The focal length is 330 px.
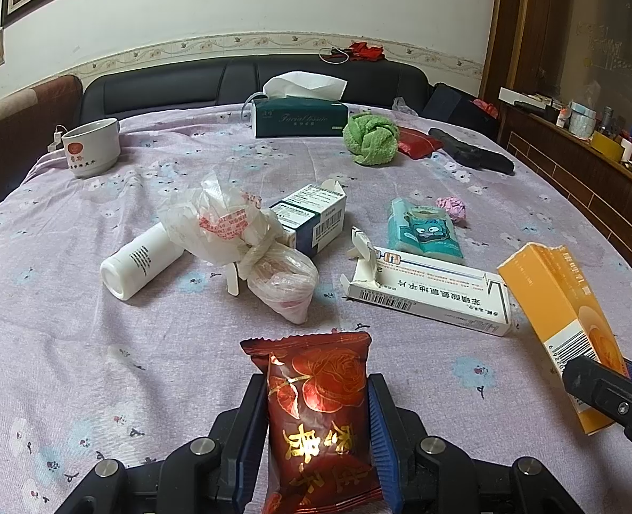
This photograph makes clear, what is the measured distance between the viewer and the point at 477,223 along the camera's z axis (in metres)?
0.311

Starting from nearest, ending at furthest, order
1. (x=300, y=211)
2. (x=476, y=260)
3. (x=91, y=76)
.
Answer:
(x=300, y=211) → (x=476, y=260) → (x=91, y=76)

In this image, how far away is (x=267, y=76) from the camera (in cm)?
133.6

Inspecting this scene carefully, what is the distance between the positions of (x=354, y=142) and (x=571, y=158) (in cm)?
80.7

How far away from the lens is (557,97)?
103.2 cm

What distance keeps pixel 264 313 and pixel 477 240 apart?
21.1 centimetres

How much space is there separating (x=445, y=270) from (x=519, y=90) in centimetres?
138.8

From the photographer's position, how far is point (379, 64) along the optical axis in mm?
1389

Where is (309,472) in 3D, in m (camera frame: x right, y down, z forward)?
(-0.002, 0.065, 0.084)

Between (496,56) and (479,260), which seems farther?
(496,56)

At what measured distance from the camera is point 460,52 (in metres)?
1.441

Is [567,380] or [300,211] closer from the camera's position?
[567,380]

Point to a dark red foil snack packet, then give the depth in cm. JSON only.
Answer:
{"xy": [318, 426], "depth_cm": 9.0}

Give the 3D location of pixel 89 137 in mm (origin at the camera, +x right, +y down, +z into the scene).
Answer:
(-289, -165, 328)

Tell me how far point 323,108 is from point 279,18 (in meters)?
1.368

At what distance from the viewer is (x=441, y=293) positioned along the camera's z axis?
195 millimetres

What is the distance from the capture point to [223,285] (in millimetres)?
205

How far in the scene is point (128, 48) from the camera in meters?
1.339
